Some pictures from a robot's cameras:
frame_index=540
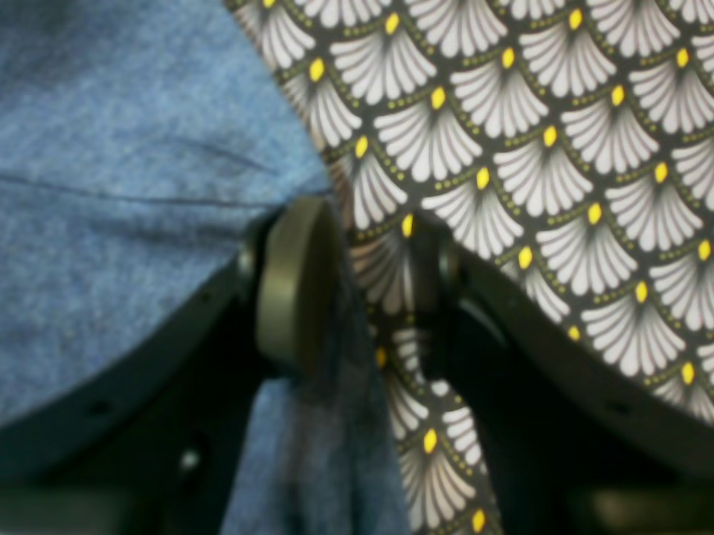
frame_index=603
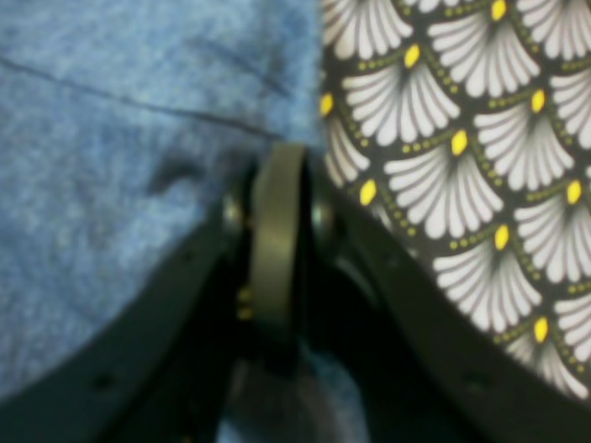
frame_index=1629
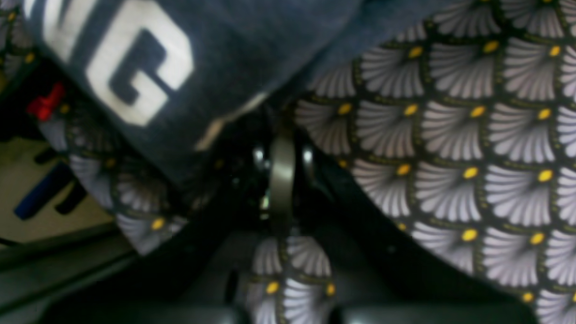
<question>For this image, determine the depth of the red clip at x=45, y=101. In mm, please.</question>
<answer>123 millimeters</answer>
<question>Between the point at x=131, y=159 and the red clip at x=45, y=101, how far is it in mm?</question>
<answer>50 millimeters</answer>
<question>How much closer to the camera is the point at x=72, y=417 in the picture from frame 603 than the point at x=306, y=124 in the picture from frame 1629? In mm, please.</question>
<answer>66 millimeters</answer>
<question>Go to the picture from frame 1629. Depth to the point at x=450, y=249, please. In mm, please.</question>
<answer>109 millimeters</answer>
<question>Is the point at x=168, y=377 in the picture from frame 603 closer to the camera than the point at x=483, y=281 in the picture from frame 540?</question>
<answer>yes</answer>
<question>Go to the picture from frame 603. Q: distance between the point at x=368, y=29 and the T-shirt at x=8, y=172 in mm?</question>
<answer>101 millimeters</answer>
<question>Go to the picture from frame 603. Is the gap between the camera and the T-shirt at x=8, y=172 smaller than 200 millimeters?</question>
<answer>yes</answer>
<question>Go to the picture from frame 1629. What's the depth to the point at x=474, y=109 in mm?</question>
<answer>109 millimeters</answer>
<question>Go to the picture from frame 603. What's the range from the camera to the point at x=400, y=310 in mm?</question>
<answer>70 millimeters</answer>
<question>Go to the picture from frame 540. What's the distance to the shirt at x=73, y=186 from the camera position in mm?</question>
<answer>111 millimeters</answer>
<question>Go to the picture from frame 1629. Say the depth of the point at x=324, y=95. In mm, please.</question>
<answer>116 millimeters</answer>
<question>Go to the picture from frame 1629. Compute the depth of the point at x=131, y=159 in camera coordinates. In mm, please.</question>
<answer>121 millimeters</answer>
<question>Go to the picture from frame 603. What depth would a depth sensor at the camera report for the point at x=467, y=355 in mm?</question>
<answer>62 millimeters</answer>
